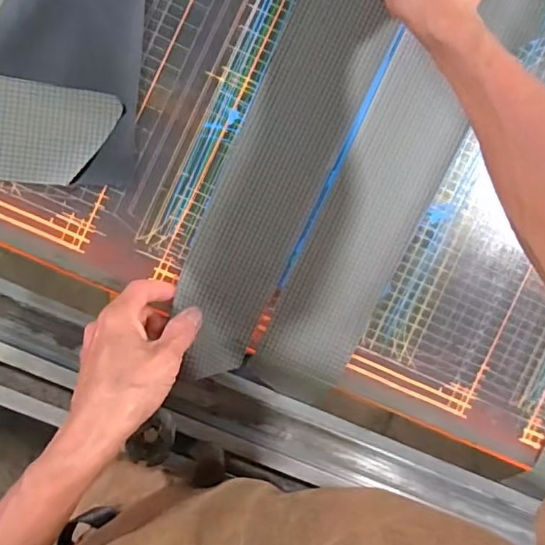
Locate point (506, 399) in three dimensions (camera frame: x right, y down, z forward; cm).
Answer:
(22.3, 11.7, 50.4)

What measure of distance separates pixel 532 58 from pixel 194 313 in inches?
14.99

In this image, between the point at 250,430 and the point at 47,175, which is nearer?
the point at 47,175

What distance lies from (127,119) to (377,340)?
0.298 meters

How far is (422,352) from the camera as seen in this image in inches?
19.09

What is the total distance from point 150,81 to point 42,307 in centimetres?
21.5

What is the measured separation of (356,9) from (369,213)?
0.180m

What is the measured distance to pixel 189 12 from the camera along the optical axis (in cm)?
40.6

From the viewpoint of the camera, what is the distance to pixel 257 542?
0.316 m

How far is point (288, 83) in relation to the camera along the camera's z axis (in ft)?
1.404

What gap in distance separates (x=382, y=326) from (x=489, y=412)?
139 mm

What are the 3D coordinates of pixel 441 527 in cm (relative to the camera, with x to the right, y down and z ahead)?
(8.4, 12.4, 27.0)

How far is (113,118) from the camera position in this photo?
413 mm

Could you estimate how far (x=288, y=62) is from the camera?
424mm

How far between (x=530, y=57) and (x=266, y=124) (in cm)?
25.1

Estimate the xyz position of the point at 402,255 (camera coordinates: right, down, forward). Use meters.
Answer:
(0.119, -0.020, 0.468)

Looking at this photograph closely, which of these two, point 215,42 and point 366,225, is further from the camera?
point 366,225

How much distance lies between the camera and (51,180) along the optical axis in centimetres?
41.5

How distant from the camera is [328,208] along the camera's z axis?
452 millimetres

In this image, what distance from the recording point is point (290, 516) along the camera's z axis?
33.8 centimetres

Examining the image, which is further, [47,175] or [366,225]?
[366,225]
